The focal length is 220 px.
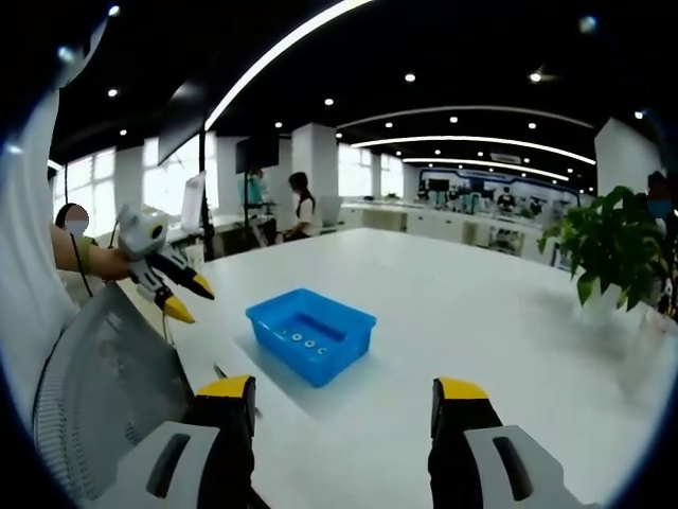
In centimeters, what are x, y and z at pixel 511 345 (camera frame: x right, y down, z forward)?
(29.4, 12.9, 29.2)

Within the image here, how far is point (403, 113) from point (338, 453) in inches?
171.98

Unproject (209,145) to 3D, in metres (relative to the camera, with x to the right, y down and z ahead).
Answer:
(-2.520, -2.376, 3.203)

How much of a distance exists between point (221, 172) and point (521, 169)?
6517 mm

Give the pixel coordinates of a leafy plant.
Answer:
(609,238)

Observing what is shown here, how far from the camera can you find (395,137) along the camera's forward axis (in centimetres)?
449.9

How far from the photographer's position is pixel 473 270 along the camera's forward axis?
650 millimetres

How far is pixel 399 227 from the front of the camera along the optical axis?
12.921 feet

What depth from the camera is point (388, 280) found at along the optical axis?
57.8cm

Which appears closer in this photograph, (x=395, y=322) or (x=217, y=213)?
(x=395, y=322)

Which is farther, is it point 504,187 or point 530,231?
point 504,187

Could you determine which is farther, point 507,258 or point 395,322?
point 507,258

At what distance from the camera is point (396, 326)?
0.380 metres

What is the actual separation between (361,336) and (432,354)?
0.119 metres

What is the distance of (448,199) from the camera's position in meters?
4.858

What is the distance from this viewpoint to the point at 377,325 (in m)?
0.386

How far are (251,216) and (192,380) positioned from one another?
2.234 metres

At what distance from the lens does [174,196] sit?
2976 mm
